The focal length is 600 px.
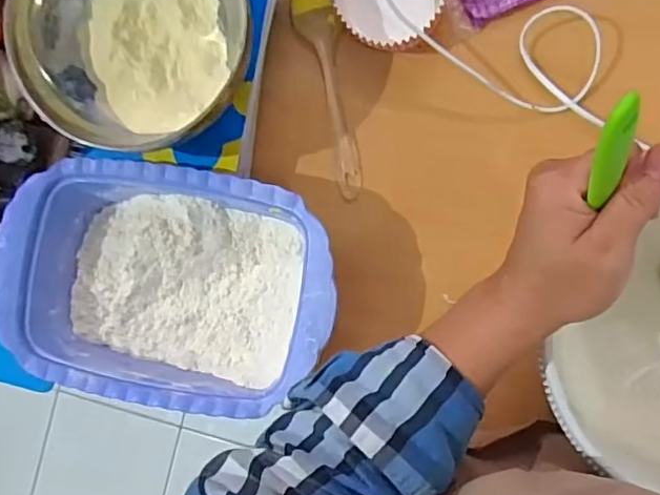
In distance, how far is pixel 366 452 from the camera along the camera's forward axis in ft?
0.962

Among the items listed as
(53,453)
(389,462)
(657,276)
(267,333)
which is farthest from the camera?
(53,453)

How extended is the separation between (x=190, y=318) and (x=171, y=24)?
0.232 meters

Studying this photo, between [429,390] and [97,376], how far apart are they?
0.298 m

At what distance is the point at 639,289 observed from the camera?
1.292 ft

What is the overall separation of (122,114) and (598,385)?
410 millimetres

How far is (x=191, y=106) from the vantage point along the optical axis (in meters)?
0.484

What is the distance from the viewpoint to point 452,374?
0.974 ft

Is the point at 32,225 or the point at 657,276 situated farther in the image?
the point at 32,225

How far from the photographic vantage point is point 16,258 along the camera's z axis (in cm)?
50.9

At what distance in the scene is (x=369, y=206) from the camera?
51.4cm

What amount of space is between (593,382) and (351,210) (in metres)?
0.237

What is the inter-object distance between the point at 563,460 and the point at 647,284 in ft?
0.454

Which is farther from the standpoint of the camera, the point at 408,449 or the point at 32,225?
the point at 32,225

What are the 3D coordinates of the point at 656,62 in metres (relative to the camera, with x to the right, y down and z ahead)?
(0.265, -0.149, 0.473)

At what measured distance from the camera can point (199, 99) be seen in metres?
0.485

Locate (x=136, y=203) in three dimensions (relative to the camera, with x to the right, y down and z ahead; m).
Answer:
(-0.159, -0.035, 0.537)

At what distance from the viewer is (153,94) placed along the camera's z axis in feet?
1.622

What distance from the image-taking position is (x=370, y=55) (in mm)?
523

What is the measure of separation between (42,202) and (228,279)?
0.154 meters

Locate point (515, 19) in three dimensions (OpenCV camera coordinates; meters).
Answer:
(0.153, -0.185, 0.493)

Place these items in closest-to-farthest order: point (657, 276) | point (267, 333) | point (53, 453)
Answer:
point (657, 276)
point (267, 333)
point (53, 453)

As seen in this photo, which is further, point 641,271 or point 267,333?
point 267,333
